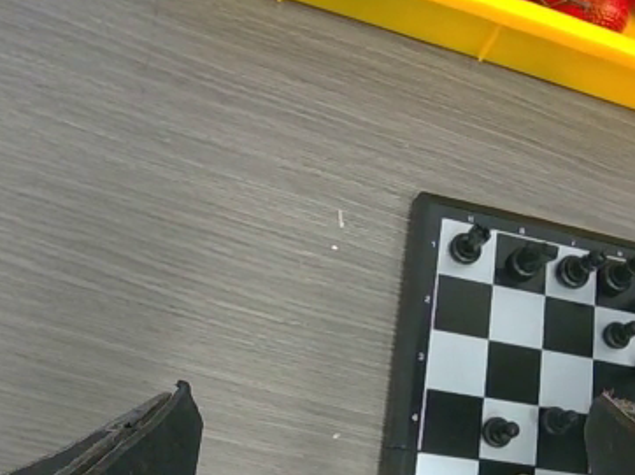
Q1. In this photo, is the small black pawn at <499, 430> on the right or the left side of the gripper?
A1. Right.

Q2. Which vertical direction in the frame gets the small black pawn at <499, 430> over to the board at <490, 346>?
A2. Up.

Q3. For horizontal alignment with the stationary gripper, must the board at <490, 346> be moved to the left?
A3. Yes.

